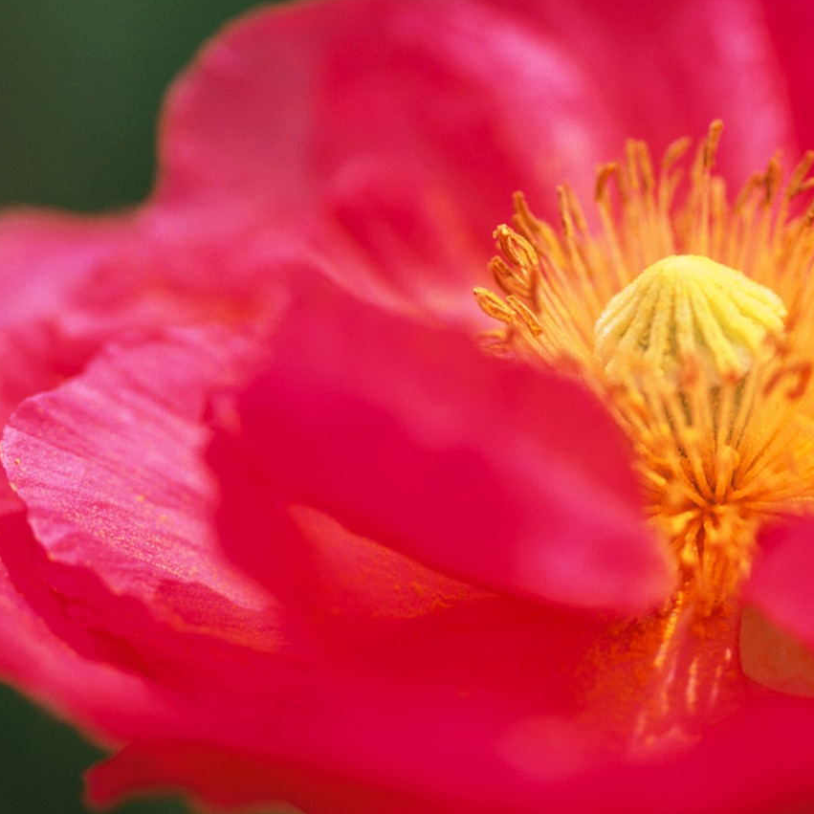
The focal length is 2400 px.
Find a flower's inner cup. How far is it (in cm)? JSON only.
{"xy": [721, 348], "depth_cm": 14.2}
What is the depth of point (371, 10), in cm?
17.1
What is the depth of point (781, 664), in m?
0.126
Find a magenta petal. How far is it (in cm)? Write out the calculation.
Pixel: (449, 456)
Edge pixels: (269, 368), (672, 570)
Span in pixels = √((672 − 269)² + (570 − 368)²) = 451 px
Real span ≈ 2.1 cm
Distance = focal length × real span ÷ span in pixels = 2400 × 2.1 ÷ 451 = 11.2 cm
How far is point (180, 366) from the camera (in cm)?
14.4
